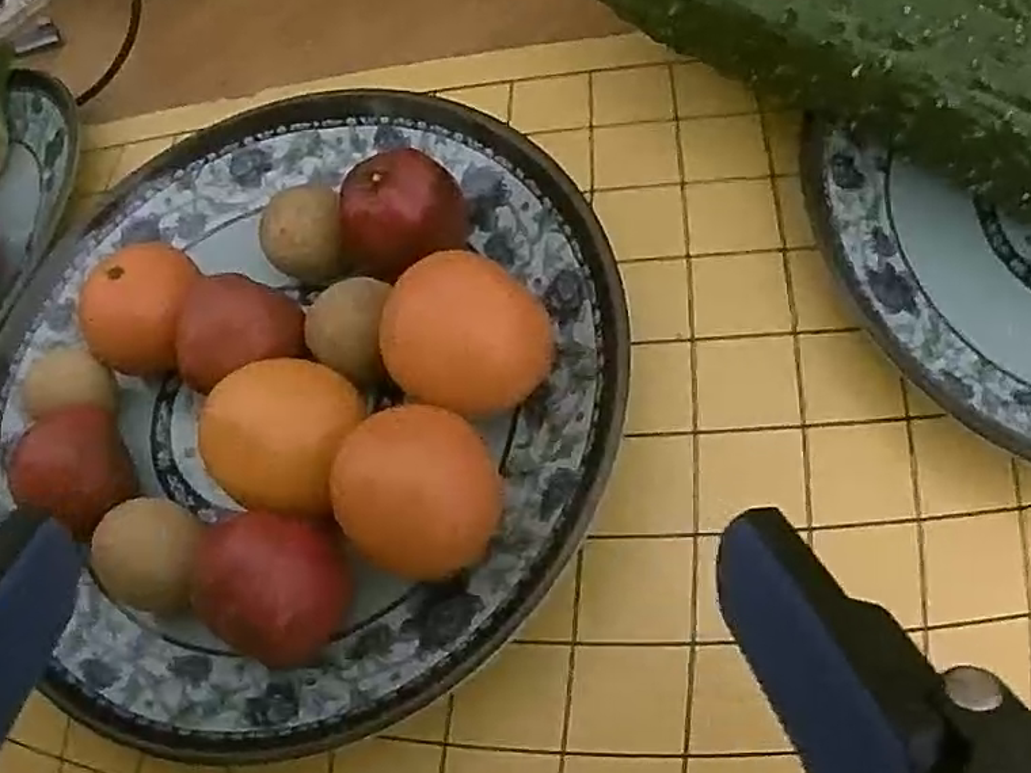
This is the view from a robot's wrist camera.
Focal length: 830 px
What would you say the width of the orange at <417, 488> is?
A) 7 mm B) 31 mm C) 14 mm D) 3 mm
B
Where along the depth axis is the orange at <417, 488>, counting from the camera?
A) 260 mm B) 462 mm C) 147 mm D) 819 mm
C
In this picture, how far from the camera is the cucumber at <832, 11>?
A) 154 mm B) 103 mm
A
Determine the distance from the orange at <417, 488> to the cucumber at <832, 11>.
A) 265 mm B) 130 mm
B
